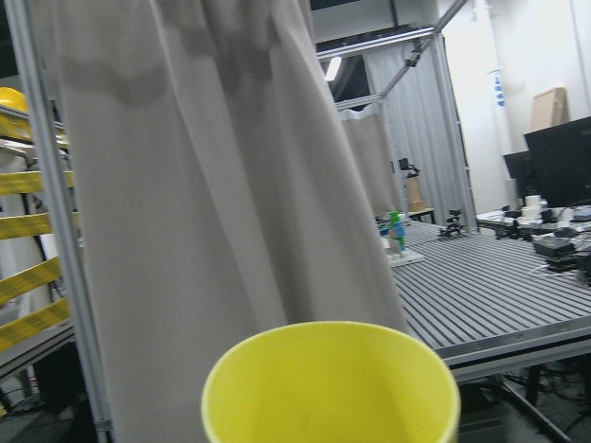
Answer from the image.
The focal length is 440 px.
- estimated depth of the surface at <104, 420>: 0.81 m
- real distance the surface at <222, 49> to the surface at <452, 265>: 0.99 m
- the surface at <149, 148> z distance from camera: 0.82 m
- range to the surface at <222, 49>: 0.78 m
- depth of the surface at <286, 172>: 0.77 m
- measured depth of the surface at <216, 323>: 0.81 m
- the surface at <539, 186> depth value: 1.71 m
